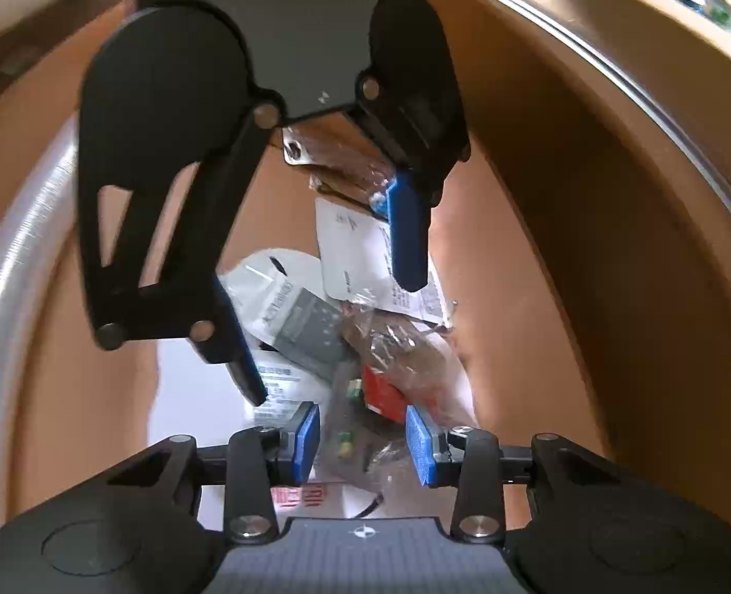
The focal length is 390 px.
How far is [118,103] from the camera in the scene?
0.221 ft

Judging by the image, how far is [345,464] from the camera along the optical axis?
178mm

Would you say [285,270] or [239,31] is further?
[285,270]

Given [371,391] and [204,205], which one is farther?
[371,391]

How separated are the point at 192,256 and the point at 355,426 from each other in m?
0.128

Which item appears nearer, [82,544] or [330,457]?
[82,544]

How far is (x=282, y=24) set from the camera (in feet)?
0.277

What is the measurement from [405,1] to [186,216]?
10.8 cm

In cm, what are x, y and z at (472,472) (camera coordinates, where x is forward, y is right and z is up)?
(7.5, 2.3, -3.8)

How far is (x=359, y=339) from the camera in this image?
22.1cm

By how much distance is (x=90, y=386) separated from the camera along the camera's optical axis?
13.4cm

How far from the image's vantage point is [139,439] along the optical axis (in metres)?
0.137

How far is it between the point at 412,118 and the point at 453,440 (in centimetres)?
11.5

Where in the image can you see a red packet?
[382,395]

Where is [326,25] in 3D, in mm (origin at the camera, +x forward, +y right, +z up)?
(94, -11, 81)

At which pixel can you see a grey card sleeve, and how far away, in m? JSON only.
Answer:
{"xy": [310, 328], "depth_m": 0.209}

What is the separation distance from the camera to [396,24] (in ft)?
0.369

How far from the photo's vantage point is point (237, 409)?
16.9 cm

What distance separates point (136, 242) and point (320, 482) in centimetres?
13.4
